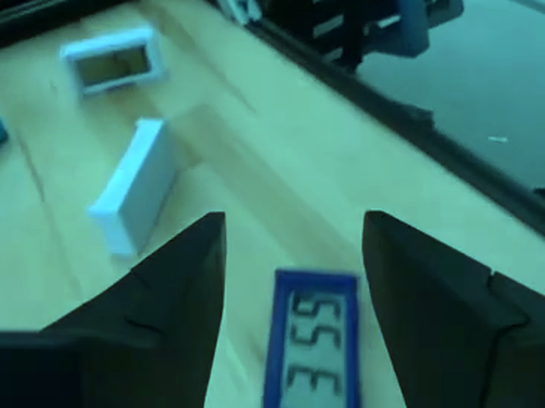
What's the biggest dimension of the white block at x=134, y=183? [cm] 6.3 cm
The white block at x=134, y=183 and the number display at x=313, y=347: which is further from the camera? the white block
